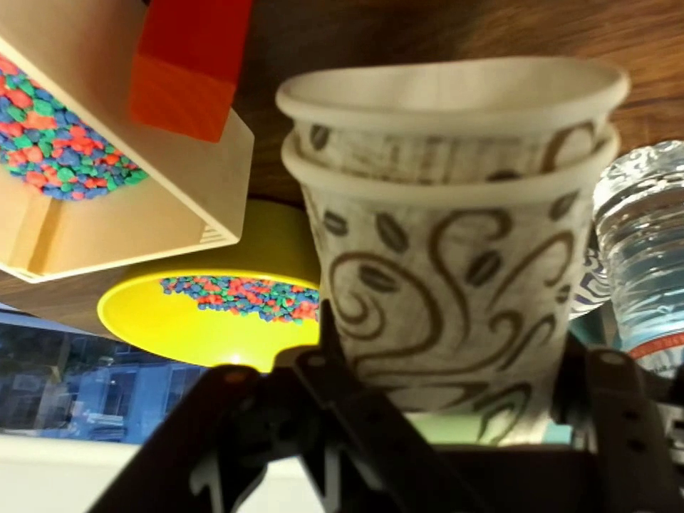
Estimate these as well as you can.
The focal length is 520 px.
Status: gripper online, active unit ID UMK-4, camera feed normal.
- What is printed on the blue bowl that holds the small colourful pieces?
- The bowl holding the small colourful pieces is yellow, not blue, and no print can be seen on it.
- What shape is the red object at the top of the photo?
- It is a rectangular block with flat sides and straight edges.
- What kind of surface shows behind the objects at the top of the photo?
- It is a dark brown surface with a wood grain.
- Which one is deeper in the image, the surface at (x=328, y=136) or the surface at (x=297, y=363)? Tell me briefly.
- My answer is the surface at (x=297, y=363).
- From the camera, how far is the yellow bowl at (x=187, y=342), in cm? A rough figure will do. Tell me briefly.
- The depth is 39cm.
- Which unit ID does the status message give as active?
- UMK-4
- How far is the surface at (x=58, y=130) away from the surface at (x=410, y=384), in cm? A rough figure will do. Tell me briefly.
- Best guess: 21cm.
